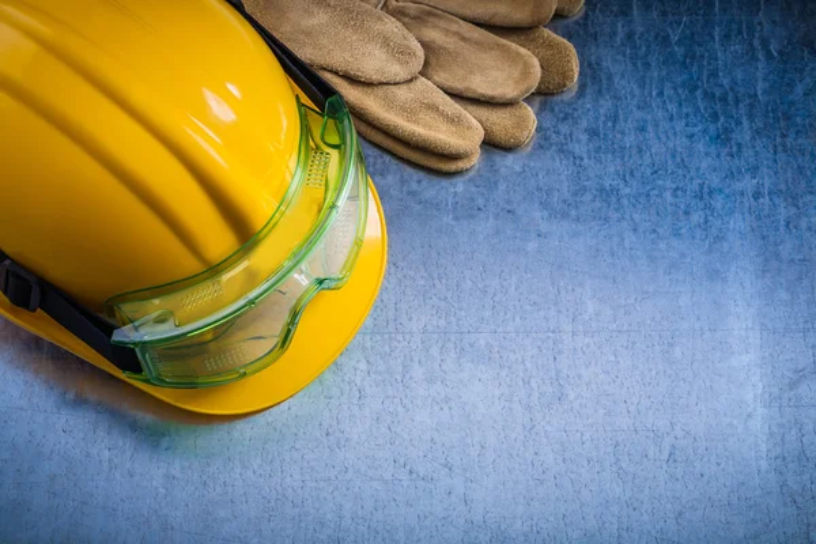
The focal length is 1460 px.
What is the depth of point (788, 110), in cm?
82.6
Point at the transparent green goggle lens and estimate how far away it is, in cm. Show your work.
Pixel: (259, 271)
Opposite edges: (153, 382), (362, 159)
Apparent size = √((362 − 153)² + (382 − 159)²) = 306 px
True size ≈ 14.0 cm
Distance from the camera = focal length × true size ÷ apparent size = 1460 × 14.0 ÷ 306 = 66.8 cm
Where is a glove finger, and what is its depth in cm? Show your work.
Pixel: (414, 114)
Opposite edges: (321, 74), (482, 140)
Apparent size = √((482 − 321)² + (140 − 74)²) = 174 px
True size ≈ 9.4 cm
Distance from the camera = focal length × true size ÷ apparent size = 1460 × 9.4 ÷ 174 = 78.9 cm
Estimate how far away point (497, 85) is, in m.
0.803
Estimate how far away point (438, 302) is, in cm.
77.8
